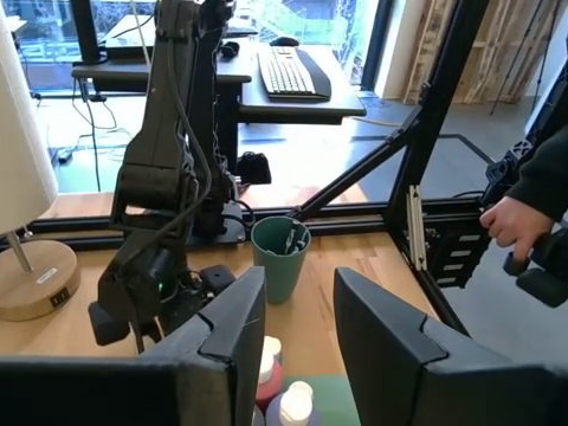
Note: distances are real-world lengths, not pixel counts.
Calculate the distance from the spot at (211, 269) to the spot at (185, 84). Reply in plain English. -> 251 millimeters or so.
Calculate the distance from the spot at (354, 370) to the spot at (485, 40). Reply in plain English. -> 3971 millimeters or so.
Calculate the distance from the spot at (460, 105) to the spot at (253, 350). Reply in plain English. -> 4118 millimeters or so.
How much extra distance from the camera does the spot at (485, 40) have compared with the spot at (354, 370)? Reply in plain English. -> The spot at (485, 40) is farther by 3261 millimeters.
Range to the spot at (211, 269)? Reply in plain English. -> The depth is 524 millimeters.
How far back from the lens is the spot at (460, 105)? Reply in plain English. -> Roughly 3700 millimeters.
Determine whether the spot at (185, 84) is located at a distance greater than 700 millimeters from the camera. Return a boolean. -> false
